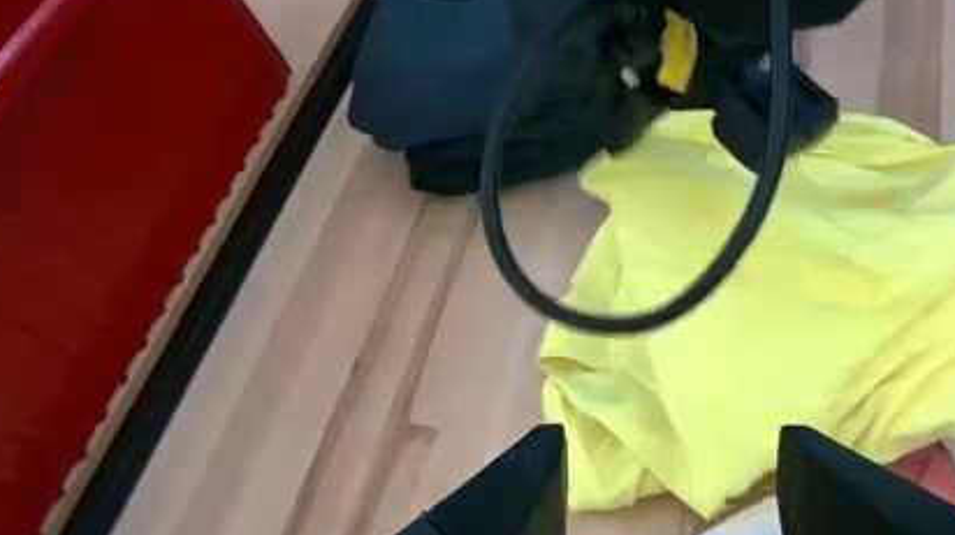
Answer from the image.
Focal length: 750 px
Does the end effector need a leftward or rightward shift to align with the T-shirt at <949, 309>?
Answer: Pretty sure it's right.
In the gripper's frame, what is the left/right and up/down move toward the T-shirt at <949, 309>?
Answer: You'd move 0.177m right and 0.062m down.
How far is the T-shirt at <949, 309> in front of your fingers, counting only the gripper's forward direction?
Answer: About 0.270m, forward only.
